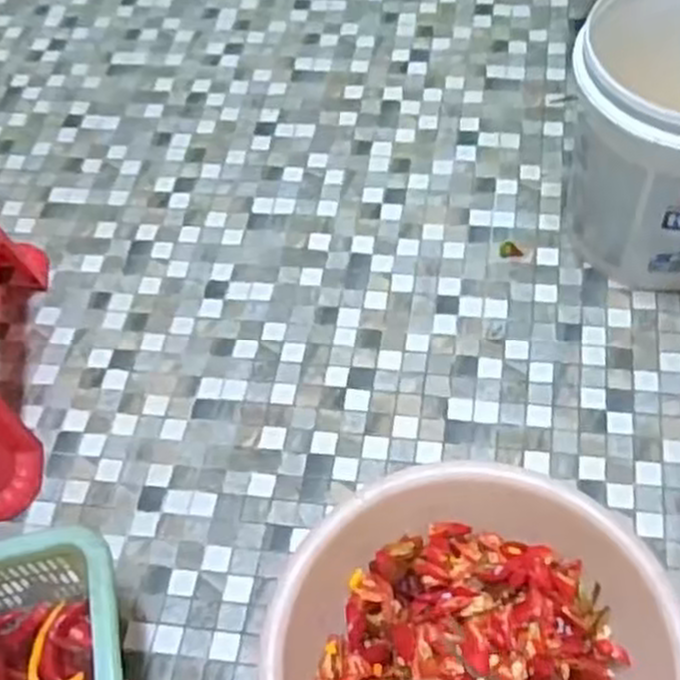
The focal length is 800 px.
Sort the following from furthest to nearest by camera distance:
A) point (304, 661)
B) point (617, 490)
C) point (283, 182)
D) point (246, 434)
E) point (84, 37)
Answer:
point (84, 37), point (283, 182), point (246, 434), point (617, 490), point (304, 661)

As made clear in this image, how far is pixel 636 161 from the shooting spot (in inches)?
32.54

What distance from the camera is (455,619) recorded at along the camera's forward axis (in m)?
0.68

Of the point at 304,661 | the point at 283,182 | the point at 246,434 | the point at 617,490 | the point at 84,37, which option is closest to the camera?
the point at 304,661

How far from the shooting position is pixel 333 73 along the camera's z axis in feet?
4.06

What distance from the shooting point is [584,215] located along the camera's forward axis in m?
0.97

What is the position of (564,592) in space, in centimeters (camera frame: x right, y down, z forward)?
(21.1, 23.8, 71.7)

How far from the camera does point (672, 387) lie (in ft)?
2.89

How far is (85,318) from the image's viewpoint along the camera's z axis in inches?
40.73

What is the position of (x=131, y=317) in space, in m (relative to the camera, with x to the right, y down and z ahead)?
(-0.259, -0.025, 1.026)

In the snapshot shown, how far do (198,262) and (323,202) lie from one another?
18.5 cm

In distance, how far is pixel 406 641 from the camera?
0.69 metres

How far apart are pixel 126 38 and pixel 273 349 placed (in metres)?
0.65

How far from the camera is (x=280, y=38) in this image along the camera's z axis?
129.4cm

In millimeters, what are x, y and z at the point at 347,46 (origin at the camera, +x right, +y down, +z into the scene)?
(15, -438, 1269)

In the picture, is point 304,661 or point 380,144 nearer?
point 304,661

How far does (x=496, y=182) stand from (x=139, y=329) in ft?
1.65

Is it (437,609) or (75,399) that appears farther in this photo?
(75,399)

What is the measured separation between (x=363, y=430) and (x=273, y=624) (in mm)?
283

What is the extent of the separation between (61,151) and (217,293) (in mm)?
370

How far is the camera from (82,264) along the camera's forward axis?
108.3 centimetres

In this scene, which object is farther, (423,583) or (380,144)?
(380,144)

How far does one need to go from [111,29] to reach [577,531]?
3.572 feet
